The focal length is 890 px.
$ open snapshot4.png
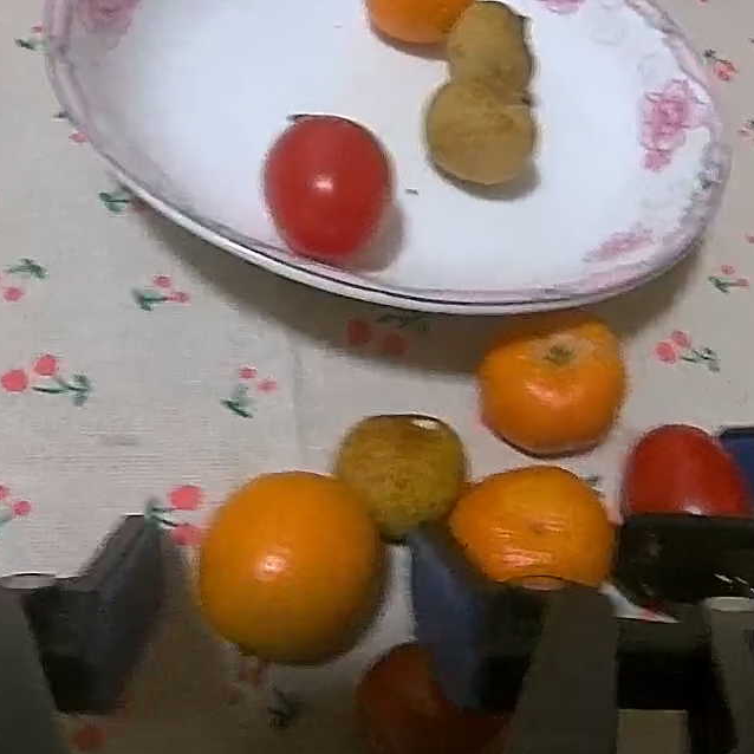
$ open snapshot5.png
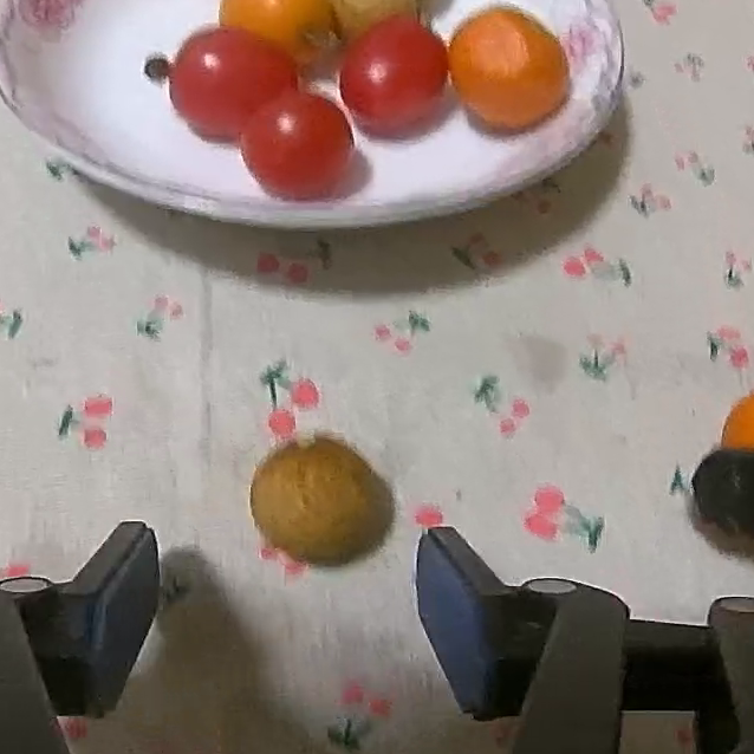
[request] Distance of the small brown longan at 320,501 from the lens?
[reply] Around 16.9 cm
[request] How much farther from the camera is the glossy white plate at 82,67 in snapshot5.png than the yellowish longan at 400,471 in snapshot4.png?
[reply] 8.7 cm
